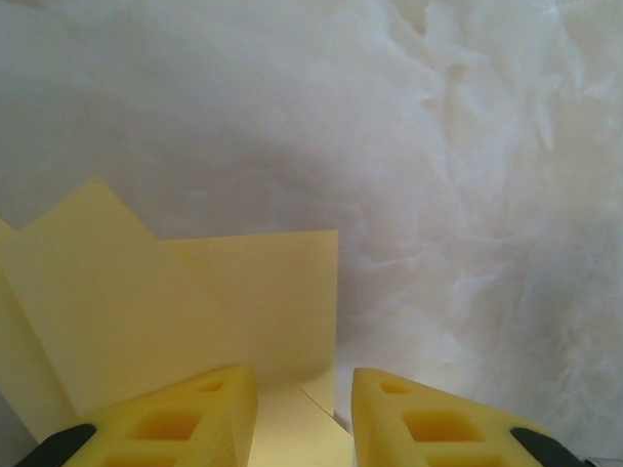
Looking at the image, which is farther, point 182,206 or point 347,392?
point 347,392

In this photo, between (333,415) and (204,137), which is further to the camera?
(333,415)

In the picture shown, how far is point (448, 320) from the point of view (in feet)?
0.420

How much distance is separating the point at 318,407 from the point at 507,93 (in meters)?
0.110

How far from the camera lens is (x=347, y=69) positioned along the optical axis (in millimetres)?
96

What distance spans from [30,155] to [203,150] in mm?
30

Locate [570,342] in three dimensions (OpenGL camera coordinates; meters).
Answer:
(0.109, -0.046, -0.171)

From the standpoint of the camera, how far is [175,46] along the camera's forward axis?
76mm

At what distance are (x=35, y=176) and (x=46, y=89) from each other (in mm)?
15

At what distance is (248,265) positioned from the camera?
0.292ft

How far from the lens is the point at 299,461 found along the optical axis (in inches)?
4.01

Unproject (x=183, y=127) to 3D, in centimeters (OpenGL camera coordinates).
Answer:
(-2.5, 2.1, -7.9)

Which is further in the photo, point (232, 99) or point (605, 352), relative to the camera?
point (605, 352)

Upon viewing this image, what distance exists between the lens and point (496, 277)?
0.138 meters

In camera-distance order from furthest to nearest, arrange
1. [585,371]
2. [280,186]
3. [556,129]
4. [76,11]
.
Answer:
[585,371], [556,129], [280,186], [76,11]

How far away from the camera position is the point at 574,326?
171 mm

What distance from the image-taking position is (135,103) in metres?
0.074

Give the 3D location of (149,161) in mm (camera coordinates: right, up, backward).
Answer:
(-31, 14, -76)

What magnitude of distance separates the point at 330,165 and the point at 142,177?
4.3 centimetres

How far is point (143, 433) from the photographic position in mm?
68

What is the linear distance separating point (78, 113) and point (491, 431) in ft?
0.286

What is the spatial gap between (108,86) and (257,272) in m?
0.047

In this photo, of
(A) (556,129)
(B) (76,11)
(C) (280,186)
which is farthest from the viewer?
(A) (556,129)
